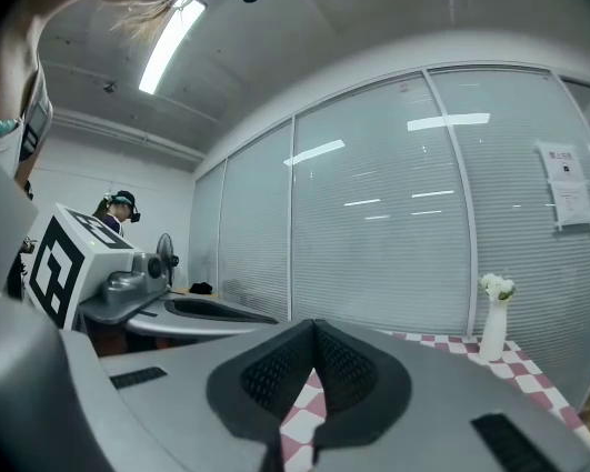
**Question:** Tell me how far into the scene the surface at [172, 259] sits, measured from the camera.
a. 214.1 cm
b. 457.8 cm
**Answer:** a

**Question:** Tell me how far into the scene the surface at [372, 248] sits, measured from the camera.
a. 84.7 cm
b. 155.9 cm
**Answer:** a

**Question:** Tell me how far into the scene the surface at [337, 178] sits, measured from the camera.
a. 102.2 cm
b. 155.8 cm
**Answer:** a

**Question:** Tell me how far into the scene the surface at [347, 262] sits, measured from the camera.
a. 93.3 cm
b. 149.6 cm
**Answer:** a

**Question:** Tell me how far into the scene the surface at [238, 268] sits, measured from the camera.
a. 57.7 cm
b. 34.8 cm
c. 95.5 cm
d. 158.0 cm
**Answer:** d

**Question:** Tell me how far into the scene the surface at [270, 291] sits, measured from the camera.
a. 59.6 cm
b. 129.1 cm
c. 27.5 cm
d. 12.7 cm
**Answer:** b

